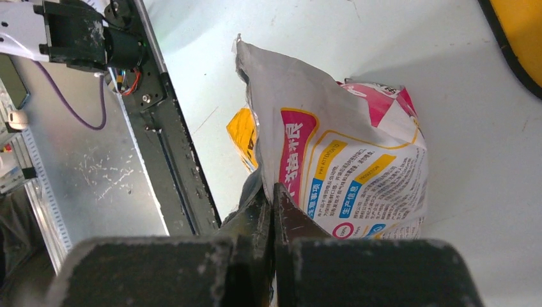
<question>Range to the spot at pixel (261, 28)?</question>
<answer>The depth of the spot at pixel (261, 28) is 39.0 cm.</answer>
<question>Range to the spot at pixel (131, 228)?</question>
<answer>The depth of the spot at pixel (131, 228) is 57.0 cm.</answer>
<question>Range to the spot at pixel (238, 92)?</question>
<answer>The depth of the spot at pixel (238, 92) is 42.1 cm.</answer>
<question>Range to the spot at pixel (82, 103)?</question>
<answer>The depth of the spot at pixel (82, 103) is 57.8 cm.</answer>
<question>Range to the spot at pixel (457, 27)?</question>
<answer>The depth of the spot at pixel (457, 27) is 29.7 cm.</answer>
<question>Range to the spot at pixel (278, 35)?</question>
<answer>The depth of the spot at pixel (278, 35) is 38.2 cm.</answer>
